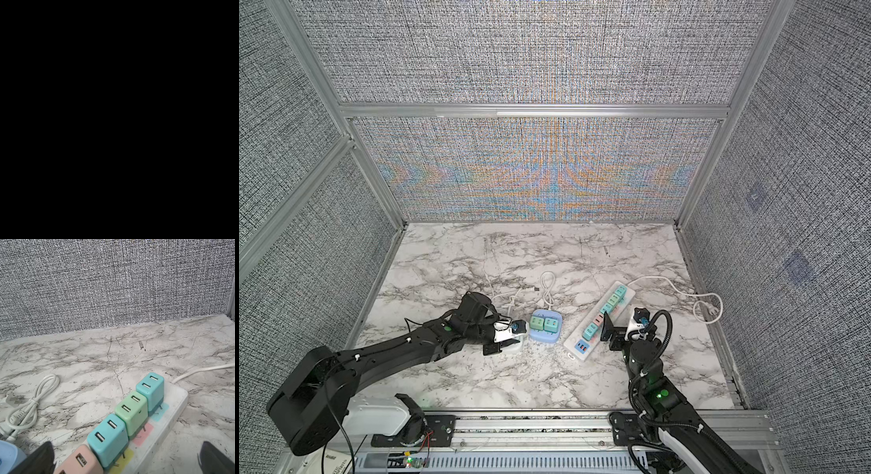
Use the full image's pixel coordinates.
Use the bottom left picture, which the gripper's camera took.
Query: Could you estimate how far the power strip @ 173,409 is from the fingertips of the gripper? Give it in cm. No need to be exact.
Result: About 15 centimetres.
